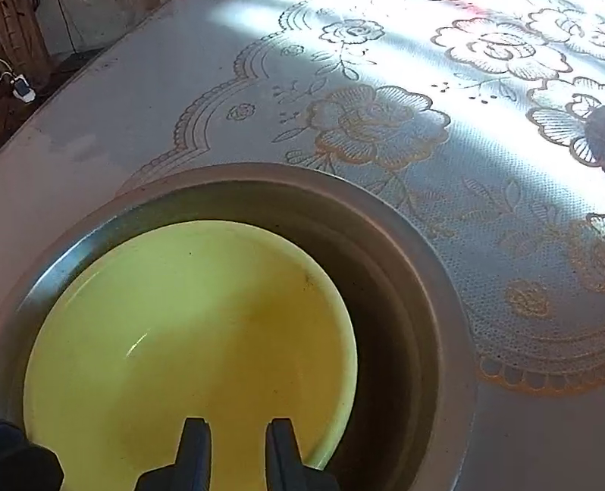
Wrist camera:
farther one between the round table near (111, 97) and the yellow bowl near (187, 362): the round table
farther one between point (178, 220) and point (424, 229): point (424, 229)
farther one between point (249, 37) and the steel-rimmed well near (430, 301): point (249, 37)
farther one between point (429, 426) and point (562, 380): point (562, 380)
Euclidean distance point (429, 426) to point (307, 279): 6 cm
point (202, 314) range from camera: 17 cm
